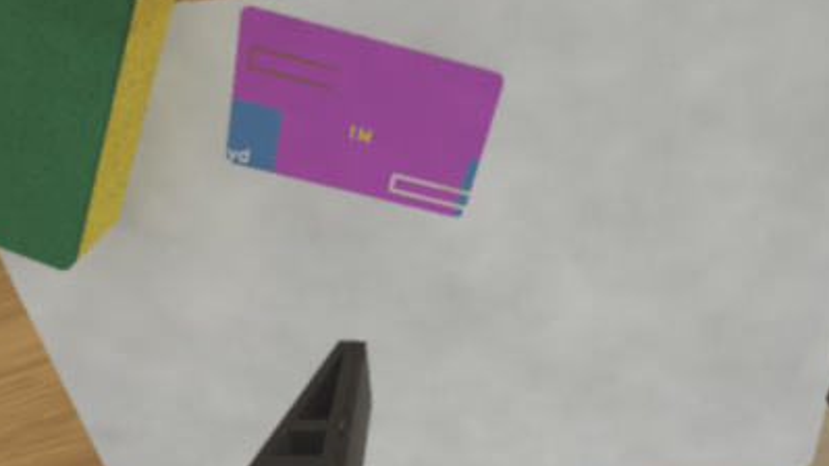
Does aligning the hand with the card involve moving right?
No.

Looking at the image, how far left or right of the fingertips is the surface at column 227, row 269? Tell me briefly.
It comes to 11.6 centimetres left.

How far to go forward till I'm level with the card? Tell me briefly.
Approximately 11.2 centimetres.

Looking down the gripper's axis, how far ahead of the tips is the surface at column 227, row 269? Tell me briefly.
About 11.0 centimetres along the axis.

